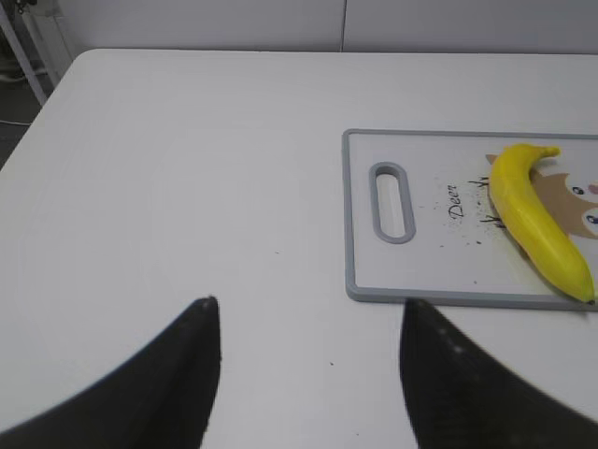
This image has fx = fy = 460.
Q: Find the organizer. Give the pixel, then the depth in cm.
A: The camera can't see the organizer from here.
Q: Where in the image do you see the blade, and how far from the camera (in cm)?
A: I can't find the blade in this picture.
